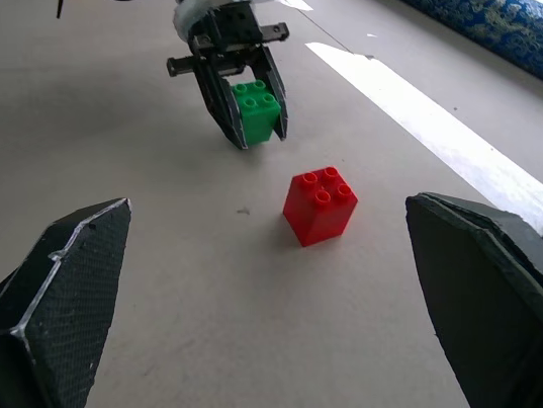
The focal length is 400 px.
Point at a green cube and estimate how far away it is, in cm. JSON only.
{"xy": [258, 112], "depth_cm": 26.8}
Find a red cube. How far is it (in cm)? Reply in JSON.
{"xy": [321, 205], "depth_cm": 21.7}
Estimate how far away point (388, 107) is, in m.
0.348
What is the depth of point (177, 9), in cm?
28.4
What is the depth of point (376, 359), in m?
0.198
